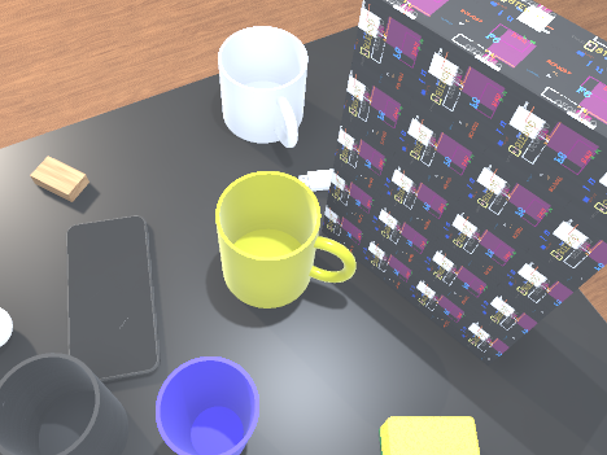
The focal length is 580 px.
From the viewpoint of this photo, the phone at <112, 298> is 20 in away.
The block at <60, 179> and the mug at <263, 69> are 10 in apart.
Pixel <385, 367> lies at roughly 19 in from the camera.
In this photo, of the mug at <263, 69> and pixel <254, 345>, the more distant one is the mug at <263, 69>.
